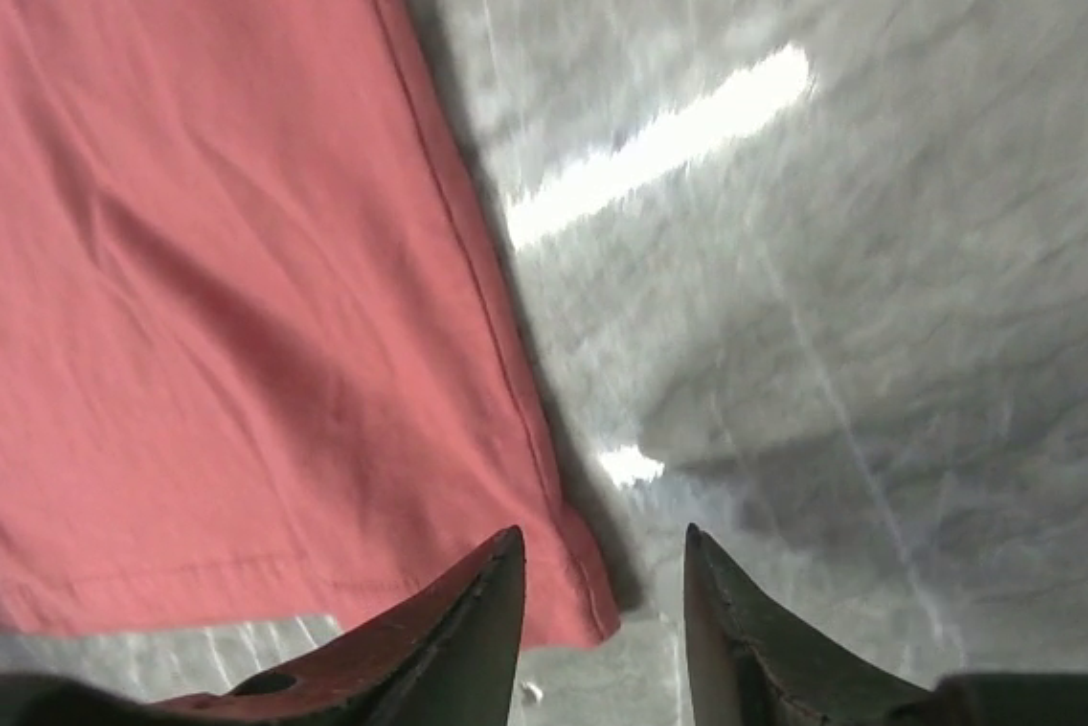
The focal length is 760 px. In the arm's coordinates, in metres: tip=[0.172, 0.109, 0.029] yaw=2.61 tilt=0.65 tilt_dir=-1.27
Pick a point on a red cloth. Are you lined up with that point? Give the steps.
Red cloth: pixel (271, 410)
Where the gripper would land, going straight down: (652, 503)
Gap right in the picture ≈ -0.125 m
Gap up in the picture ≈ -0.001 m
Picture right, in the arm's axes = (cos(yaw), sin(yaw)) = (cos(2.61), sin(2.61)) = (-0.862, 0.507)
Picture up, in the arm's axes = (-sin(yaw), cos(yaw)) = (-0.507, -0.862)
Move = gap right * picture right + gap up * picture up = -0.125 * (-0.862, 0.507) + (-0.001) * (-0.507, -0.862) = (0.108, -0.063) m
New position = tip + move = (0.172, 0.109) + (0.108, -0.063) = (0.280, 0.046) m
Length of the move = sqrt(0.108^2 + (-0.063)^2) = 0.125 m
Lined up (within 0.02 m)? 0.125 >= 0.02, so no
